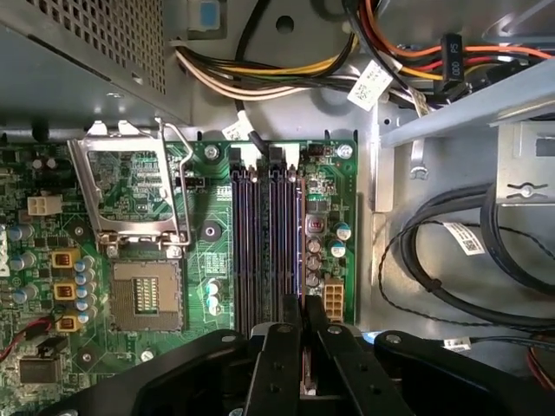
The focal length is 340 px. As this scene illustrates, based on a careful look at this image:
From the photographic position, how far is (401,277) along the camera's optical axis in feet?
0.661

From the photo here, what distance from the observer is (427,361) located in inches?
3.71

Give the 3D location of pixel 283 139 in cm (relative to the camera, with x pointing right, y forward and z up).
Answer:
(0.3, 19.1, 4.0)

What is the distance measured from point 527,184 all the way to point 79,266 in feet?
0.724

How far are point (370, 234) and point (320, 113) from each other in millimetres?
74

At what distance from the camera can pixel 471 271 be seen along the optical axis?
203 mm

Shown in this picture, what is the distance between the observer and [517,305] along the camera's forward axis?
20.4 centimetres

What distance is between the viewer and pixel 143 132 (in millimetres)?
163

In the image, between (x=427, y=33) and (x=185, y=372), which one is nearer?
(x=185, y=372)

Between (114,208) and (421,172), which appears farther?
(114,208)

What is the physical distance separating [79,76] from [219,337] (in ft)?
0.292

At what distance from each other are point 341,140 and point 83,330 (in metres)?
0.182

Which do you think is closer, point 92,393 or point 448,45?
point 92,393

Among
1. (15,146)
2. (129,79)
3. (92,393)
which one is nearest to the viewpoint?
(92,393)

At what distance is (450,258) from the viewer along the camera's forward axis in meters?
0.203

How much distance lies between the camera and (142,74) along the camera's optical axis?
0.129 metres

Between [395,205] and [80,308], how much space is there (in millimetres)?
187

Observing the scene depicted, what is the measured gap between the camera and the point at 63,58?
0.083m

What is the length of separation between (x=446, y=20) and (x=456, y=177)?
0.283 ft

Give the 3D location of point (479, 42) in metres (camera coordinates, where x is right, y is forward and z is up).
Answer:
(0.096, 0.163, 0.082)

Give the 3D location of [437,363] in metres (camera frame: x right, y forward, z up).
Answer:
(0.043, 0.093, -0.041)

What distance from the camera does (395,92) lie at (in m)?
0.173

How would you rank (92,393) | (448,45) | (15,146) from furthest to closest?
(15,146) > (448,45) > (92,393)
